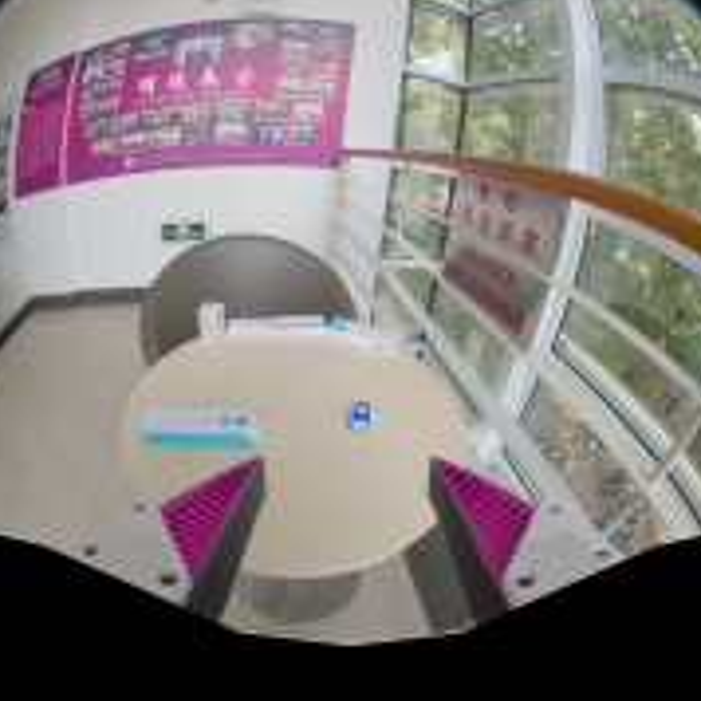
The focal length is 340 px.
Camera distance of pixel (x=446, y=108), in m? 2.197 m
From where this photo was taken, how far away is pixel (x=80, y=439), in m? 1.238 m
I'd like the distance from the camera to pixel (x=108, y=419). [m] 1.400 m
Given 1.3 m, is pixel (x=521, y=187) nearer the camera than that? Yes
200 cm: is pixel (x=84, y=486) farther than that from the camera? No
